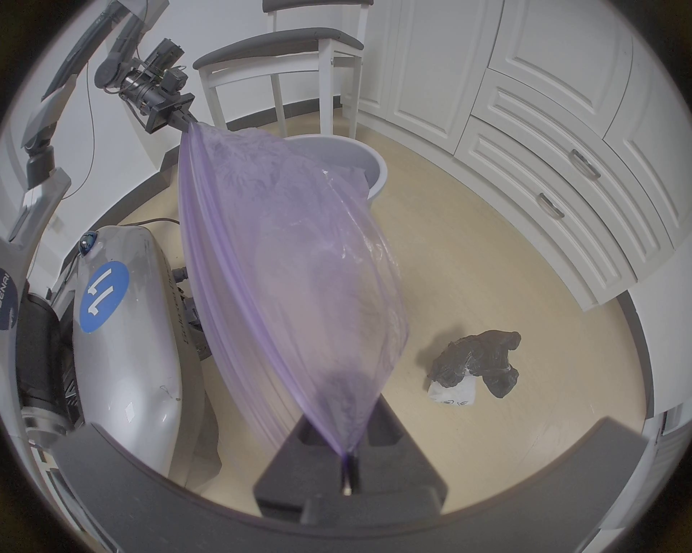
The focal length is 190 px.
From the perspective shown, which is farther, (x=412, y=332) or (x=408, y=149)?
(x=408, y=149)

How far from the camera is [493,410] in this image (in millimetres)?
278

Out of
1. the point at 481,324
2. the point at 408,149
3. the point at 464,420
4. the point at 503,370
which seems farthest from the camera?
the point at 408,149

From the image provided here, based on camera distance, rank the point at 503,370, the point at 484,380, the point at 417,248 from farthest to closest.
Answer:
the point at 417,248 → the point at 484,380 → the point at 503,370

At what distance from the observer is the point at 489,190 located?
56.5cm

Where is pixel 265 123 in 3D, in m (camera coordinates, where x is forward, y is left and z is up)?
(0.901, 0.503, 0.953)

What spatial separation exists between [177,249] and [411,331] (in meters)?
0.683

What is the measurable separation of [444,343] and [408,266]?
7.66 inches

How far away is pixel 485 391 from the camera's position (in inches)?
11.76

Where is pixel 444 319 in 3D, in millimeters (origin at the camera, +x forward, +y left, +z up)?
(377, -215, -94)

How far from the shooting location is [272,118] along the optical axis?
90.0 cm

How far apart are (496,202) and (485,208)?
0.185ft

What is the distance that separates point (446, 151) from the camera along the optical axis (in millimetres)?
621

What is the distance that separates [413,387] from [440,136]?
2.812ft

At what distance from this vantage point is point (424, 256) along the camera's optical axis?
45.6 centimetres

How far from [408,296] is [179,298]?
1.372ft

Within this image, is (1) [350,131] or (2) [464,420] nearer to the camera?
(2) [464,420]

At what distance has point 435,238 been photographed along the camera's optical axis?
0.489 m

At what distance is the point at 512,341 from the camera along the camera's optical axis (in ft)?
0.624

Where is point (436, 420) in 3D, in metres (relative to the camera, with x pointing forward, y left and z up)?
(0.279, -0.171, -0.273)

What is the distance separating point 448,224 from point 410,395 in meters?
0.479

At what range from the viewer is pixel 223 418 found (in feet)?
0.873

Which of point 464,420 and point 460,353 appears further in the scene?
point 464,420
